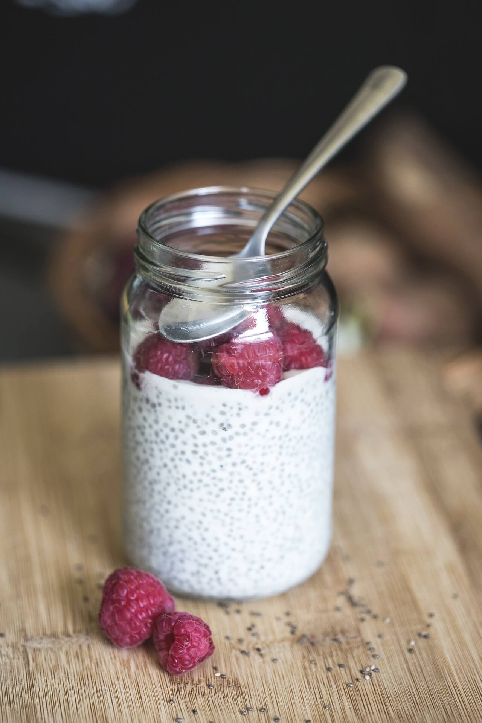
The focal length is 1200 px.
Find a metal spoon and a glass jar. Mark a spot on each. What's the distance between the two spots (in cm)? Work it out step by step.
Metal spoon: pixel (330, 144), depth ≈ 38.9 cm
Glass jar: pixel (228, 398), depth ≈ 38.2 cm
Gap across the image ≈ 8.9 cm
Depth gap = 38.9 − 38.2 = 0.7 cm
Straight-line distance = √(gap across the image² + depth gap²) = √(8.9² + 0.7²) = 8.9 cm
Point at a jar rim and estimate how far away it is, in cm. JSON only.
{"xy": [228, 267], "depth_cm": 37.4}
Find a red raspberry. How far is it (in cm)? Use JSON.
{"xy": [132, 606], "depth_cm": 39.1}
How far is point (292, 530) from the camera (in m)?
0.412
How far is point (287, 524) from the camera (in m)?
0.410
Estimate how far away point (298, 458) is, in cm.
40.2
